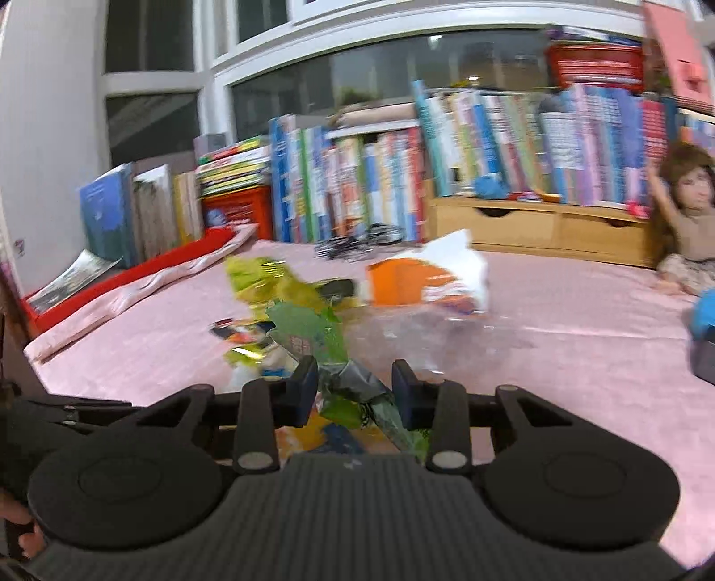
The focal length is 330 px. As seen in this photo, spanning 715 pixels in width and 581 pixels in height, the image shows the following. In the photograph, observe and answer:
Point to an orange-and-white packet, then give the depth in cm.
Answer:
[424,281], 30.8 cm

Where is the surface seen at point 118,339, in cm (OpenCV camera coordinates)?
(-32.9, 7.8, 37.6)

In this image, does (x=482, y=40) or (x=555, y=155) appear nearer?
(x=555, y=155)

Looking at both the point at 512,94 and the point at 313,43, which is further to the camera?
the point at 313,43

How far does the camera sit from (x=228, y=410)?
0.082m

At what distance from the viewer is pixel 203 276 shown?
23.02 inches

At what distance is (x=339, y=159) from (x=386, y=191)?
12.4cm

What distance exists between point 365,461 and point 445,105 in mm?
675

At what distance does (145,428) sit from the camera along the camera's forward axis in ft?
0.192

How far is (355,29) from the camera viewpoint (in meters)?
0.694

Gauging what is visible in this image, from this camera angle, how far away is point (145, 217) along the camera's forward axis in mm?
633

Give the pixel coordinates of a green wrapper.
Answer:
(313, 330)

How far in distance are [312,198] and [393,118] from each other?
25.4 centimetres

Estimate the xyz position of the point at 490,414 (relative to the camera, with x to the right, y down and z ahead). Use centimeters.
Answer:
(3.7, 3.5, 8.0)

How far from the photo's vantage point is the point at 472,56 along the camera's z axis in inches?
26.82

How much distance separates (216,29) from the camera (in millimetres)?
836

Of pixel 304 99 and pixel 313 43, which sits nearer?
pixel 313 43

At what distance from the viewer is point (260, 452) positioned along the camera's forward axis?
59 mm

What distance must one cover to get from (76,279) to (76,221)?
0.186m
